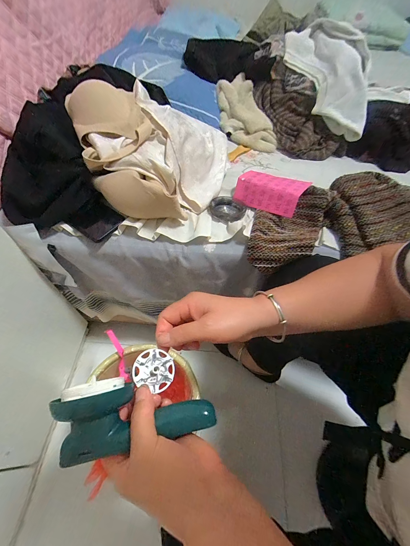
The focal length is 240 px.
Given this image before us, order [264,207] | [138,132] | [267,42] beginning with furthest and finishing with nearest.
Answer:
1. [267,42]
2. [264,207]
3. [138,132]

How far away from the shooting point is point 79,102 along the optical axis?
504mm

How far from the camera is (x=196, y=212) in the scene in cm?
49.0

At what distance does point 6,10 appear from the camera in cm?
50.0

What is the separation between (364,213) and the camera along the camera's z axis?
1.595ft

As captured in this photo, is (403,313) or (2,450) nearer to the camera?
(403,313)

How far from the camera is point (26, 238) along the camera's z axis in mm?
435

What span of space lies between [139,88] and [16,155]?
0.28 m

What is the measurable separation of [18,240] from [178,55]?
33.68 inches

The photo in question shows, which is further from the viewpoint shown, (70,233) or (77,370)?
(77,370)

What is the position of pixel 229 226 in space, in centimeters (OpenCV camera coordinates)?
(5.0, -9.2, 47.9)

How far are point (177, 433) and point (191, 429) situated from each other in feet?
0.04

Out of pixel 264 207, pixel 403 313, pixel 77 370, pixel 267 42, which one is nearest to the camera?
pixel 403 313

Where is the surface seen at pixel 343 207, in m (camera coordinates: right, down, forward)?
(0.283, -0.133, 0.491)

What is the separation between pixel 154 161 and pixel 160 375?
0.35 m

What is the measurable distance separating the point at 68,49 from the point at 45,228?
599 mm

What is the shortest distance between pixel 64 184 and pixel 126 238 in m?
0.16

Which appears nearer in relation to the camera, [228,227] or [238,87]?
[228,227]

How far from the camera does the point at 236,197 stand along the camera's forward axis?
0.53m

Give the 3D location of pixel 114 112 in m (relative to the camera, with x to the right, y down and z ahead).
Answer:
(-0.187, -0.330, 0.494)

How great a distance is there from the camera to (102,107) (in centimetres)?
49.6

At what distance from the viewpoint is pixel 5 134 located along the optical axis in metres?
0.46

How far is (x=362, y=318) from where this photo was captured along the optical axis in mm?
322
